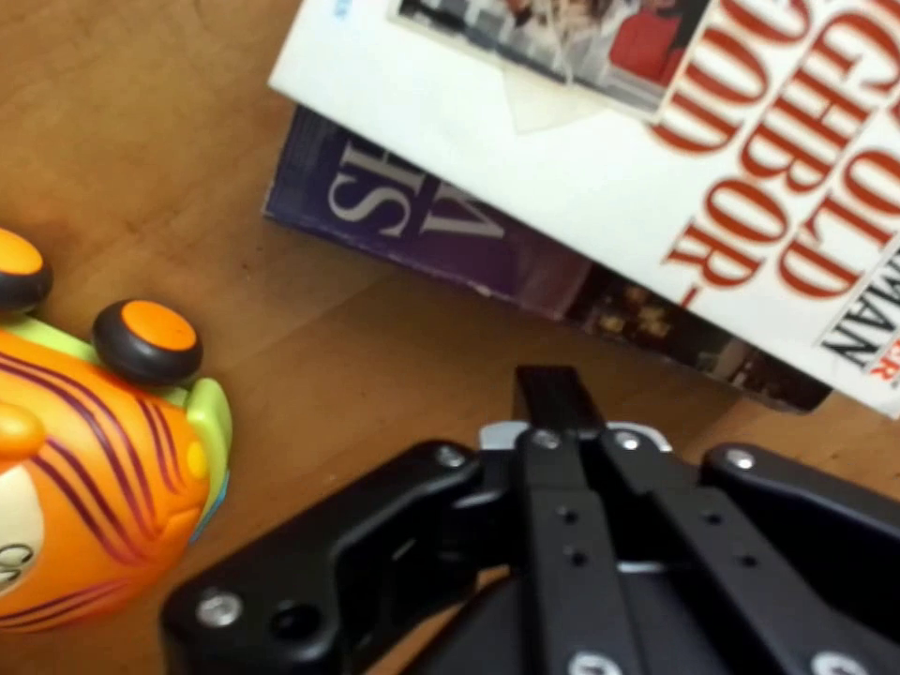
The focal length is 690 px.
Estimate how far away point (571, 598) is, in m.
0.08
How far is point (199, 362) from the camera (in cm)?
19.2
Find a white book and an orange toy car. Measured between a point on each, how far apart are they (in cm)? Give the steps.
White book: at (752, 146), depth ≈ 15.0 cm
Orange toy car: at (22, 446), depth ≈ 15.2 cm
Offset in the image plane ≈ 17.3 cm
Depth offset = 15.2 − 15.0 = 0.2 cm
Straight-line distance = √(offset in the image plane² + depth offset²) = √(17.3² + 0.2²) = 17.3 cm
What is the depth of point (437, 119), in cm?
14.5
